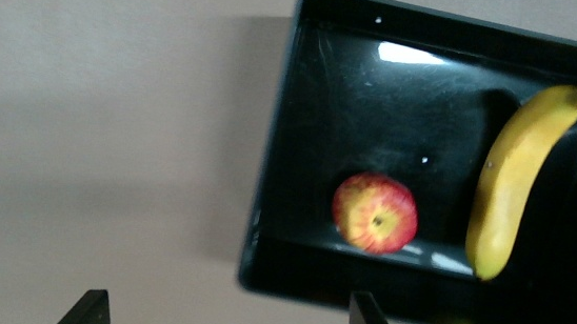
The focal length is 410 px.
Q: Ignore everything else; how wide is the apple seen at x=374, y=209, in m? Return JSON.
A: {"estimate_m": 0.072}
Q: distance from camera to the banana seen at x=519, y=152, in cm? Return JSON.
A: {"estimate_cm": 35.4}
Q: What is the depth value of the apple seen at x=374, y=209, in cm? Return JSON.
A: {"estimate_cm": 34.8}
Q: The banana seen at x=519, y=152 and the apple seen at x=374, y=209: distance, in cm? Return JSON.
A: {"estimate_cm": 13.9}
